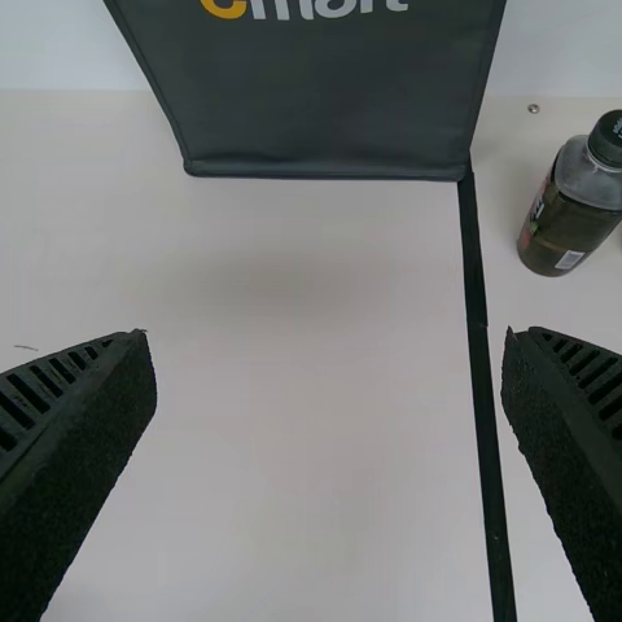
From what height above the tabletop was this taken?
approximately 43.6 cm
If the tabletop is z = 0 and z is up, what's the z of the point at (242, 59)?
approximately 14.2 cm
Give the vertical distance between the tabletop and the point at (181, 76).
approximately 12.5 cm
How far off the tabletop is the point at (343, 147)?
approximately 4.1 cm
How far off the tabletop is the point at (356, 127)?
approximately 6.8 cm
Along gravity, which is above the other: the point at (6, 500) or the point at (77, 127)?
the point at (6, 500)
